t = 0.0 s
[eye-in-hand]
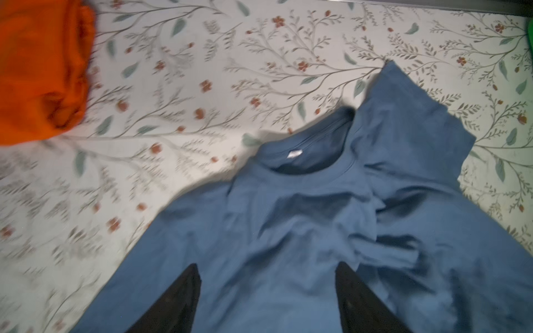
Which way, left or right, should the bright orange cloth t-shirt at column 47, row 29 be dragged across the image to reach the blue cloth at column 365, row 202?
right
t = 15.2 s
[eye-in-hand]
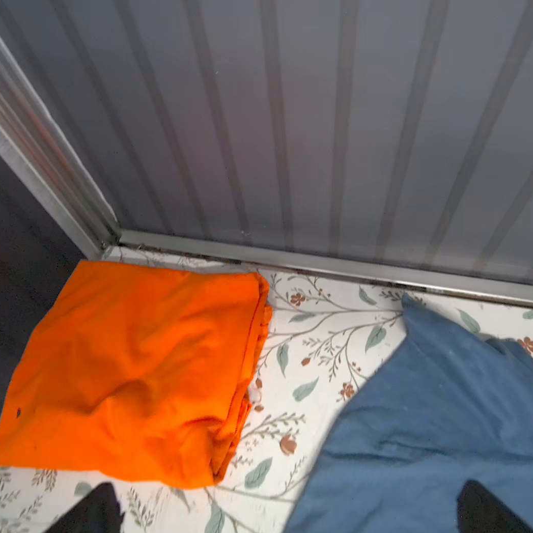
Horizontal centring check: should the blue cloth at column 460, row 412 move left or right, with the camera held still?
left
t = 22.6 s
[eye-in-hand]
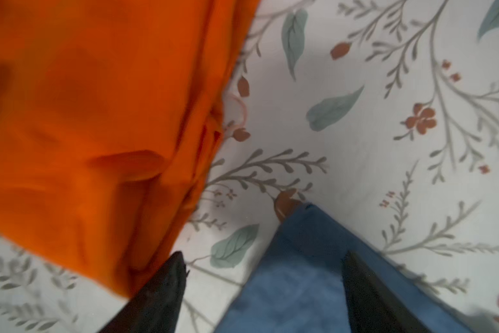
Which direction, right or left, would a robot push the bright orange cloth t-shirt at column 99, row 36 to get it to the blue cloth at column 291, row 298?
right
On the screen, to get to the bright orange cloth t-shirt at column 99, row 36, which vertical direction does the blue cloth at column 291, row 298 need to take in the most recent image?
up
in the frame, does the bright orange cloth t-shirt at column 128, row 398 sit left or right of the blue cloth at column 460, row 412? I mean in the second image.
left
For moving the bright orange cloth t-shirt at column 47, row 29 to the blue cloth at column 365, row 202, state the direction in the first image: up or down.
down
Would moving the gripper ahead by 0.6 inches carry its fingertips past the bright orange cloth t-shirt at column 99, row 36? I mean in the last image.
nope
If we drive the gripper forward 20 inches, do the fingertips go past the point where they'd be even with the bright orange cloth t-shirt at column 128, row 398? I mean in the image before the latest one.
yep
